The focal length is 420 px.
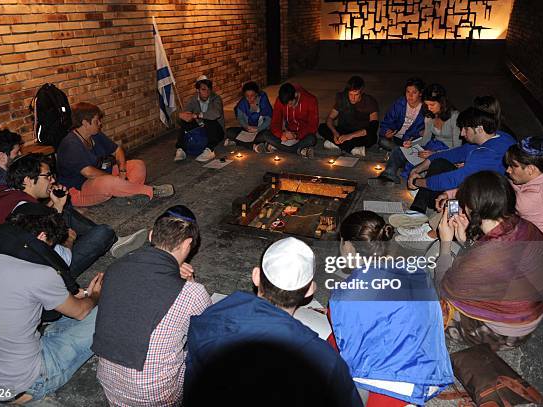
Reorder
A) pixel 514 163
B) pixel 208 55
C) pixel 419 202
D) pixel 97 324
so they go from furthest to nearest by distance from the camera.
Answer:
pixel 208 55 → pixel 419 202 → pixel 514 163 → pixel 97 324

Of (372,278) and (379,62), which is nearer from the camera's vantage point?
(372,278)

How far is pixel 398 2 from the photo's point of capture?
14.7m

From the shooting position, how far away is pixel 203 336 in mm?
1835

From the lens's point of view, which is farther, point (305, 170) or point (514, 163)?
point (305, 170)

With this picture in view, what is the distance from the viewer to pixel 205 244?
449 cm

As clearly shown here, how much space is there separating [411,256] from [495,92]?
9.87m

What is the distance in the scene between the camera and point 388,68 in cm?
1584

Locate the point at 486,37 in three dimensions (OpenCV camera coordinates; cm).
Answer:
(746, -577, 1473)

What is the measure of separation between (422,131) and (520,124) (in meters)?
3.60

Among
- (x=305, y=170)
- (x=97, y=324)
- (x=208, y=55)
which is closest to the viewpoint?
(x=97, y=324)

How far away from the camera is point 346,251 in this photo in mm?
2593

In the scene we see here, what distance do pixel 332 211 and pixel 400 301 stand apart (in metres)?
3.24

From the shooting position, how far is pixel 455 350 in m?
3.11

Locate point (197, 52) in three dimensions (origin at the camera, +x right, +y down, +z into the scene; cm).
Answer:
(-163, -332, 910)

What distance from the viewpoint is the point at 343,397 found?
172 cm

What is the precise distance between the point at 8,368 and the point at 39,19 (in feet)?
16.5

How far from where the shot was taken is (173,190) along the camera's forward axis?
223 inches

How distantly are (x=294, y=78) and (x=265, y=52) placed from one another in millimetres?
2159

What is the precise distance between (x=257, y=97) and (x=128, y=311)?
5862mm

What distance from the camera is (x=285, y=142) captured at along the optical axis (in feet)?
23.3

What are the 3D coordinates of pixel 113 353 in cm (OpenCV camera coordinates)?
(-79, 75, 207)

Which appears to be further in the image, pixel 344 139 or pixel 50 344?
pixel 344 139
